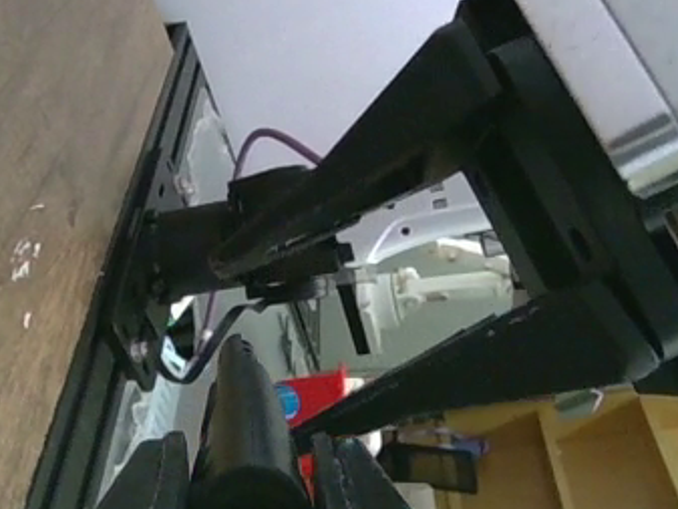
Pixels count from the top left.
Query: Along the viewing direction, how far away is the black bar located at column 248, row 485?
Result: 7.9 cm.
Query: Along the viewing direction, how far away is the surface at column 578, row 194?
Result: 16.3 cm.
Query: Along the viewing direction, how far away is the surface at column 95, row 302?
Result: 47.6 cm.
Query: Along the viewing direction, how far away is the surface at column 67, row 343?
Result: 43.3 cm.
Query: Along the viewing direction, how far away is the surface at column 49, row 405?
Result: 40.2 cm.
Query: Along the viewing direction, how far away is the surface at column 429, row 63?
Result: 17.0 cm.
